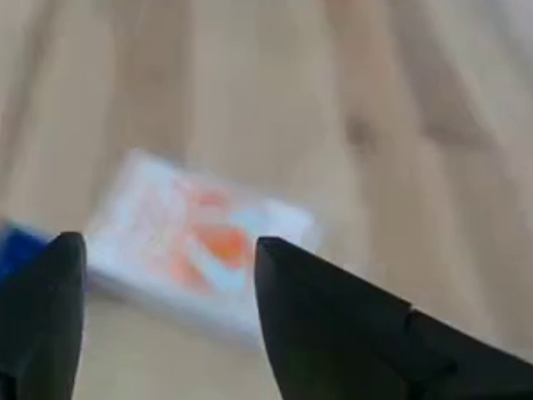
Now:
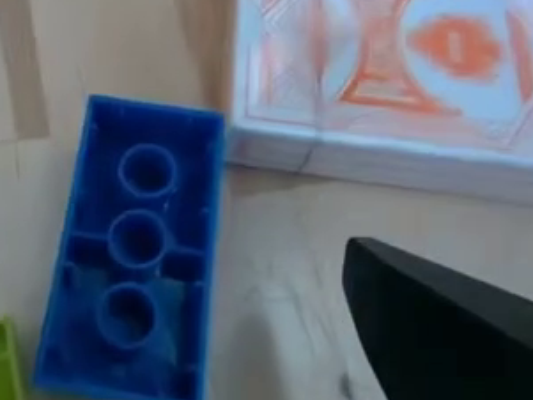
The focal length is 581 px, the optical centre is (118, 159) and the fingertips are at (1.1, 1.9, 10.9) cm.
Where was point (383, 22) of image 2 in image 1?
[184, 220]
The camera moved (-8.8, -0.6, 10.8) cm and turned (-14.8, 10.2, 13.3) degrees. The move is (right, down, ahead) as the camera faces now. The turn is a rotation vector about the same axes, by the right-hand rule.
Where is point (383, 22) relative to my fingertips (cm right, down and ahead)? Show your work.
In image 1: (184, 220)
Lens distortion: small
Corrected for the turn = (184, 220) rotated by (14.8, -10.2, -13.3) degrees = (75, 65)
Disparity in x = 75 − 383 = -308 px
Pixels from centre = 75 − 118 = -43 px
Depth = (focal length × move right − pixels from centre × move ahead) ÷ disparity = (581 × (-8.8) − (-43) × 10.8) ÷ (-308) = (-5112.8 − (-464.4)) ÷ (-308) = -4648.4 ÷ (-308) = 15.1 cm
Right of the camera = (x − centre x) × depth ÷ focal length = (383 − 118) × 15.1 ÷ 581 = 6.9 cm
Down from the camera = (y − centre y) × depth ÷ focal length = (22 − 159) × 15.1 ÷ 581 = -3.6 cm
Offset = (right, down, depth) − fingertips = (6.9, -3.6, 15.1) − (1.1, 1.9, 10.9) = (5.8, -5.5, 4.2) cm
Is that point where the fingertips would close? no
